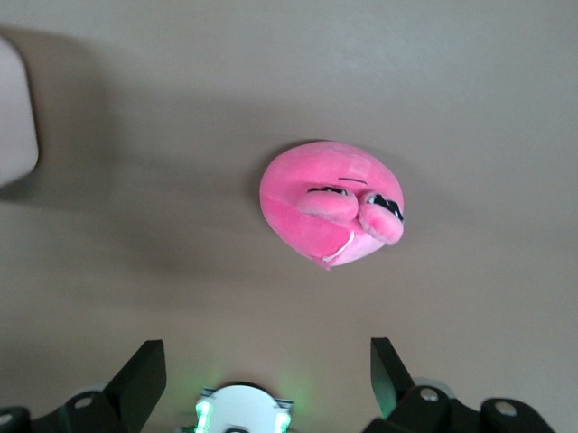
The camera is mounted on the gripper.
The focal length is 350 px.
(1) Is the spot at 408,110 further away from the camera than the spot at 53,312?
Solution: No.
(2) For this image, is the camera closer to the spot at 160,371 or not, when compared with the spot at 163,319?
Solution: Yes.
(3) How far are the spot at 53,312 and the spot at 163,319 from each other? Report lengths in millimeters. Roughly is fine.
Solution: 209
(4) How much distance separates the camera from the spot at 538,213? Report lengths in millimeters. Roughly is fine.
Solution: 524
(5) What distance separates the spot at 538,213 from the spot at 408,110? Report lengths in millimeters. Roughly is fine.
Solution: 260
